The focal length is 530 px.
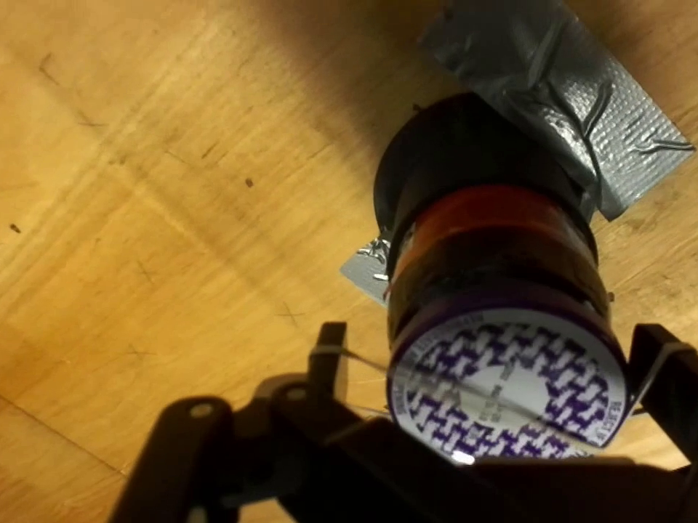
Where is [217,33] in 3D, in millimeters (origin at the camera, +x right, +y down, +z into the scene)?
(-57, -100, 240)

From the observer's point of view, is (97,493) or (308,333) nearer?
(308,333)

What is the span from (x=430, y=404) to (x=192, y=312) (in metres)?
0.21

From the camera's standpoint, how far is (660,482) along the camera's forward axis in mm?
88

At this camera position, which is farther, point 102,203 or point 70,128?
point 102,203

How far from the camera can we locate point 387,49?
0.23 meters

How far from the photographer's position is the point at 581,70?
8.65 inches

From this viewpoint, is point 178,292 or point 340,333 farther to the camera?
point 178,292

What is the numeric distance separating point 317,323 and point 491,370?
0.598 feet

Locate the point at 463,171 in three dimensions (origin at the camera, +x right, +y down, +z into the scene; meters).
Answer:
(0.044, -0.035, 0.202)

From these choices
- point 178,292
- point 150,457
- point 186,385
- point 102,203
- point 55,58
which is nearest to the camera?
point 150,457

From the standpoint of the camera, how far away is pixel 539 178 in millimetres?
198

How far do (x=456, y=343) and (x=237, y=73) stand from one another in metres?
0.17

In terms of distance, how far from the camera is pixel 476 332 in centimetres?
14.7

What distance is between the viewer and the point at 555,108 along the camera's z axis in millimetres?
229

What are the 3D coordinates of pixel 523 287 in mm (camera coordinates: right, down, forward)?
(50, 7, 149)

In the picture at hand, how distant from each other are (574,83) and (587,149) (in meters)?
0.03

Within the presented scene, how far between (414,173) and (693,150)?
0.421 ft

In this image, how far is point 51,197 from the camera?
30.4 cm

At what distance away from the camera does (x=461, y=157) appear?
20.9 centimetres

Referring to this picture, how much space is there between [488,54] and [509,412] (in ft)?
0.49

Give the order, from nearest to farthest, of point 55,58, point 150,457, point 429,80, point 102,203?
point 150,457 → point 429,80 → point 55,58 → point 102,203

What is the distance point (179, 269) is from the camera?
31.7 cm
